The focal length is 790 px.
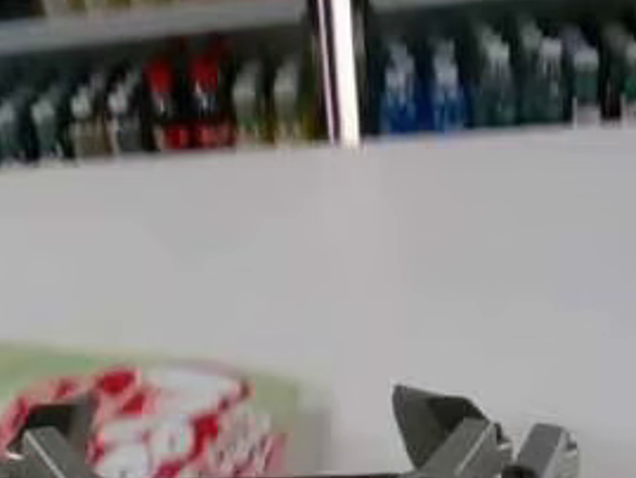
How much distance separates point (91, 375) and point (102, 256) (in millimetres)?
103

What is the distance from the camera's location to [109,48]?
152.7 cm

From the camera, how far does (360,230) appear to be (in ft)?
1.312

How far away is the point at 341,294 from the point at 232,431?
3.73 inches

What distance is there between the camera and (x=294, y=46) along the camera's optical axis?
1.448 m

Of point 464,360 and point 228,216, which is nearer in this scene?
point 464,360

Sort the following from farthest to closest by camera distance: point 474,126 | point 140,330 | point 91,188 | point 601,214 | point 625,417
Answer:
point 474,126, point 91,188, point 601,214, point 140,330, point 625,417

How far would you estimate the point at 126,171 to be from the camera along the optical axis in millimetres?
497

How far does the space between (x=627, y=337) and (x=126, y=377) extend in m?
0.197

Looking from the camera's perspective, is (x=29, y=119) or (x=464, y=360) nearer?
(x=464, y=360)

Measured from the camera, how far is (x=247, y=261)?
38.5cm

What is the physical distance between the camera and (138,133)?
135.1cm

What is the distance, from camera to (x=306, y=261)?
1.244ft

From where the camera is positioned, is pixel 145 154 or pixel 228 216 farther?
pixel 145 154

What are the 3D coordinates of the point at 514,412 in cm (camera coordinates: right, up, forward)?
(6.8, -6.1, 27.7)

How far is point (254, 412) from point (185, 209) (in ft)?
0.604

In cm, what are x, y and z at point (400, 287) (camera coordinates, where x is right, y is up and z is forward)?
(3.6, -2.2, 35.3)

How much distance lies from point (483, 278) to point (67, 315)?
0.190m

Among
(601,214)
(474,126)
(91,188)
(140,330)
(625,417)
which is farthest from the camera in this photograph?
(474,126)

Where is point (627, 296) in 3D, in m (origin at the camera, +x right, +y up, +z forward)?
(0.127, -0.024, 0.331)

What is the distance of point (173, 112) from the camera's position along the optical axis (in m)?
1.337

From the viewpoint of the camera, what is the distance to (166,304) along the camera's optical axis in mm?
359

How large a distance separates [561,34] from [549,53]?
12.9 centimetres
